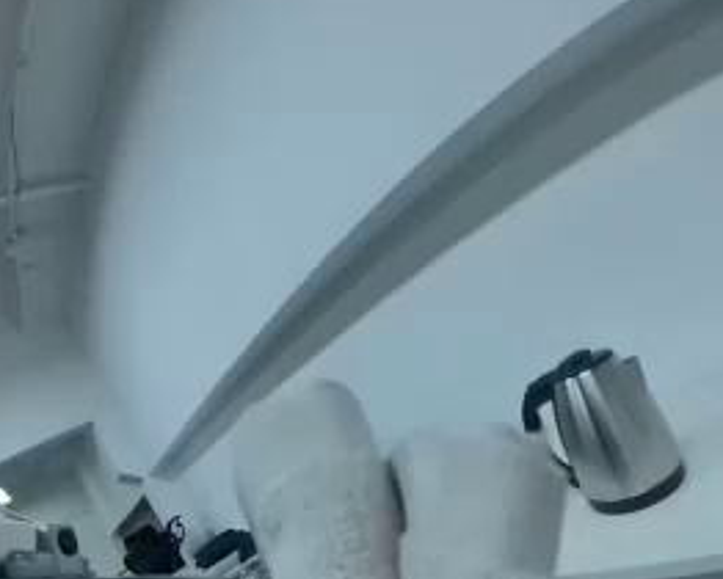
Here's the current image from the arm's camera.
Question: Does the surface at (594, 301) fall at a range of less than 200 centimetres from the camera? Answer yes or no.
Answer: Yes.

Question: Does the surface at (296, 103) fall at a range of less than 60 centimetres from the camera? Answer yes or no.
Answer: No.

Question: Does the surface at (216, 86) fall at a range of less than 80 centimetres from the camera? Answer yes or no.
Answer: No.

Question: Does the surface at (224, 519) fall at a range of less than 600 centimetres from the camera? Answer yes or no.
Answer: Yes.

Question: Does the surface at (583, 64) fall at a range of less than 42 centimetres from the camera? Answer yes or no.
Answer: No.

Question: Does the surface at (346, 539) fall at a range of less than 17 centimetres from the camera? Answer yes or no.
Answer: Yes.

